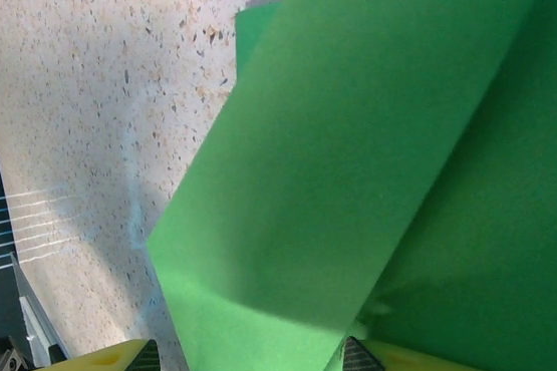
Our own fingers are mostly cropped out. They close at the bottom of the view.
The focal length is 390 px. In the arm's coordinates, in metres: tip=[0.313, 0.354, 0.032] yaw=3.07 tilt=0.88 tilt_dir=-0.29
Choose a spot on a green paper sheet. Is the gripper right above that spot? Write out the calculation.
Green paper sheet: at (366, 77)
Spot straight below the gripper: (289, 337)
Error right in the image ≈ 0.017 m
Error up in the image ≈ 0.062 m
Image right, in the arm's axes = (cos(yaw), sin(yaw)) = (cos(3.07), sin(3.07)) = (-0.997, 0.072)
Image up, in the arm's axes = (-sin(yaw), cos(yaw)) = (-0.072, -0.997)
Move = error right * image right + error up * image up = 0.017 * (-0.997, 0.072) + 0.062 * (-0.072, -0.997) = (-0.021, -0.061) m
Target = tip + move = (0.313, 0.354) + (-0.021, -0.061) = (0.292, 0.293) m
Distance to move = sqrt((-0.021)^2 + (-0.061)^2) = 0.065 m
Lined up (within 0.02 m)? 0.065 >= 0.02, so no
